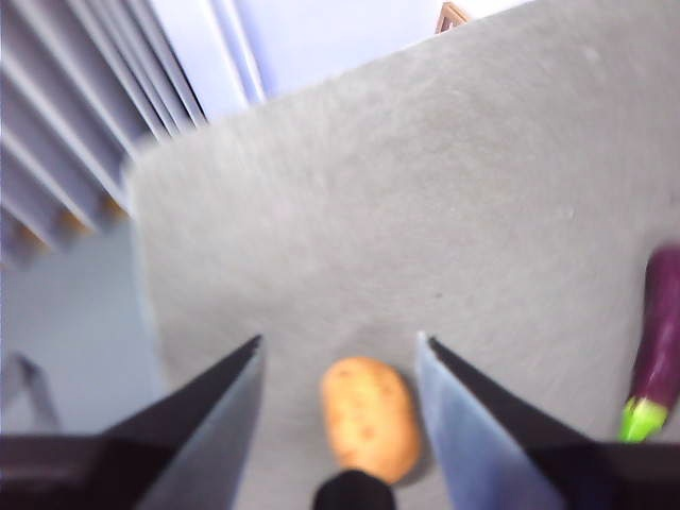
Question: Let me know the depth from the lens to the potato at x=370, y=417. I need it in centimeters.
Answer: Roughly 33.7 cm from the viewpoint.

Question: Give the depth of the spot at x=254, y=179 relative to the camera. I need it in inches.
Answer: It's roughly 21.7 in from the lens.

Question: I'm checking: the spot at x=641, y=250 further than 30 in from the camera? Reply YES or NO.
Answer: NO

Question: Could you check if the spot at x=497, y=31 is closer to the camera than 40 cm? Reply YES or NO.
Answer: NO

